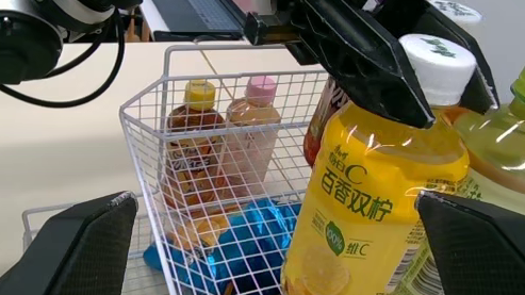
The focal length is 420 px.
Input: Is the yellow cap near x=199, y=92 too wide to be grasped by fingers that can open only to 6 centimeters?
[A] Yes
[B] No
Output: B
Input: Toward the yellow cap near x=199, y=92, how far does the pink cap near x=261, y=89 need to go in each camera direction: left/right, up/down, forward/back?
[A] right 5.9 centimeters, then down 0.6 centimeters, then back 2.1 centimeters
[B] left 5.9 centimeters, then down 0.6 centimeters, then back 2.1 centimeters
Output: B
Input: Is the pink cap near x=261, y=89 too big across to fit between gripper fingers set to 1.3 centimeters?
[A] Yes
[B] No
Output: A
